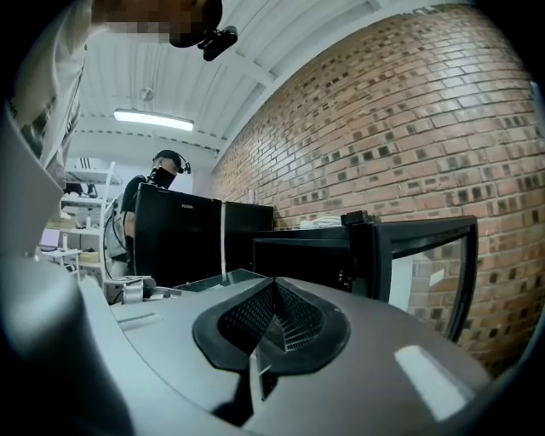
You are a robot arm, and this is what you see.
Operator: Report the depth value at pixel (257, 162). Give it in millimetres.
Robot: The camera is 1166 millimetres from pixel (257, 162).
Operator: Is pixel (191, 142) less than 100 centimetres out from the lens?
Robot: no
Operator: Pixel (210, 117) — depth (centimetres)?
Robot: I'd estimate 176 centimetres.
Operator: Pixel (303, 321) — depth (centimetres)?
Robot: Approximately 7 centimetres.
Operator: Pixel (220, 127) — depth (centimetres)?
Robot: Estimated at 202 centimetres.
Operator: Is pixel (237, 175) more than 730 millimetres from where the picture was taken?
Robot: yes
